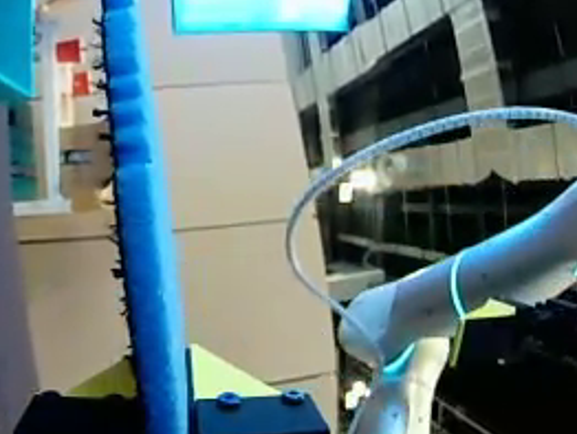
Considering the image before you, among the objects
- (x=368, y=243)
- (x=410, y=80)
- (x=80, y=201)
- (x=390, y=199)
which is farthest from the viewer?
(x=368, y=243)

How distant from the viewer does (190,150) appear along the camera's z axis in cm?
236.7

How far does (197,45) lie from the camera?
2.488 metres

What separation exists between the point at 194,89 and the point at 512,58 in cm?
418.6

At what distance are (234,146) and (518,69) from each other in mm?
4037

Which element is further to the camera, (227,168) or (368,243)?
(368,243)

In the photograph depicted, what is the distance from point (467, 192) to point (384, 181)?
1625mm

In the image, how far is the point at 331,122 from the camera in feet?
25.164

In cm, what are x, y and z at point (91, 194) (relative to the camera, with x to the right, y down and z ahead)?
(-76.8, -8.0, 170.8)

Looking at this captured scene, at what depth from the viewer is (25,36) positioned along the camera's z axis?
23.18 inches

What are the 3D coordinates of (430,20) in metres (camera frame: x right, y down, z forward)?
(1.964, -2.440, 5.511)

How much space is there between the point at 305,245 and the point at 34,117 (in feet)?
4.781

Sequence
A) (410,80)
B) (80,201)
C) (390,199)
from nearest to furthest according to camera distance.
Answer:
1. (80,201)
2. (410,80)
3. (390,199)

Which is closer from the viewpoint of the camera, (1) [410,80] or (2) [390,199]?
(1) [410,80]

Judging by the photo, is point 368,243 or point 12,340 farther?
point 368,243

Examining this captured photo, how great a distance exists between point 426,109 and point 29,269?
546.1 cm

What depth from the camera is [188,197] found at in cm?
231.8

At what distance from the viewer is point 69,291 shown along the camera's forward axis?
2042 millimetres

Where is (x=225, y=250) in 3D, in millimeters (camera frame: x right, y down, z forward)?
(-309, 165, 2303)

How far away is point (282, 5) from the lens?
1.528 m

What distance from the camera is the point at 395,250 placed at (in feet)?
23.583

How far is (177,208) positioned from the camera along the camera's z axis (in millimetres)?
2291

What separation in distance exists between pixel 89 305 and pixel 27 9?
174.7 cm
